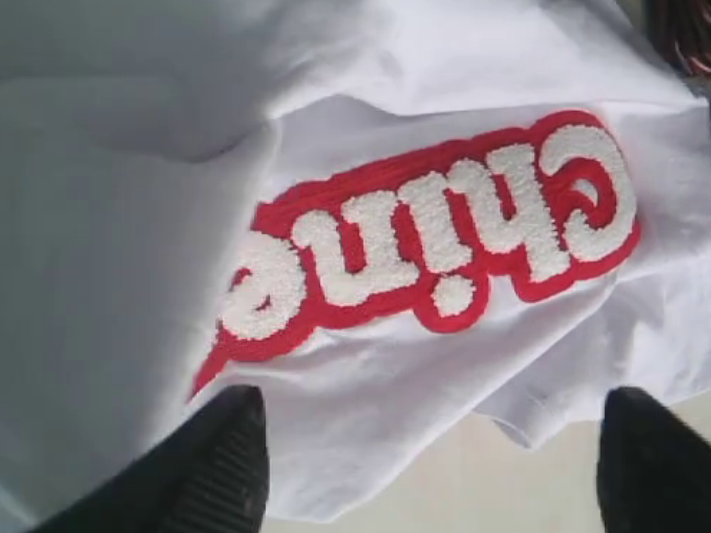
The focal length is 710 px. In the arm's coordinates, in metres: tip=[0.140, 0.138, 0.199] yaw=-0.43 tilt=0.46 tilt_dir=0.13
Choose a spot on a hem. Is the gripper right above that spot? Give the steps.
Hem: at (407, 413)
Where the gripper would land: (249, 267)
Offset right in the image ~ 0.068 m
Offset up in the image ~ -0.068 m
Image right, in the arm's axes = (cos(yaw), sin(yaw)) = (cos(-0.43), sin(-0.43)) = (0.909, -0.417)
Image up, in the arm's axes = (-sin(yaw), cos(yaw)) = (0.417, 0.909)
Move = offset right * image right + offset up * image up = 0.068 * (0.909, -0.417) + (-0.068) * (0.417, 0.909) = (0.033, -0.090) m
Goal = tip + move = (0.140, 0.138) + (0.033, -0.090) = (0.173, 0.048) m
Distance to move = sqrt(0.033**2 + (-0.090)**2) = 0.096 m
Lined up (within 0.02 m)? 0.096 >= 0.02, so no
